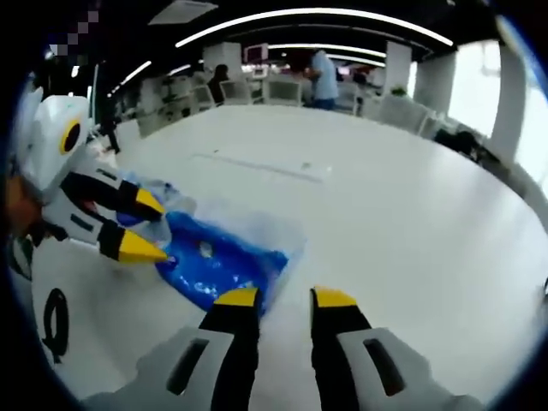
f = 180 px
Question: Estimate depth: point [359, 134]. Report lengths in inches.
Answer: around 18.3in

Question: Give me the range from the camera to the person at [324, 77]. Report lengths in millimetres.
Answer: around 1804mm

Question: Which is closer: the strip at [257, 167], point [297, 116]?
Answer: the strip at [257, 167]

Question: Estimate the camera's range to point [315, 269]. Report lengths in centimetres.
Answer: around 16.2cm

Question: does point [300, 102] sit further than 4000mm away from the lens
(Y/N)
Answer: N

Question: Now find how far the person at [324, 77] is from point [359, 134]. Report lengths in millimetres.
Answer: around 1984mm

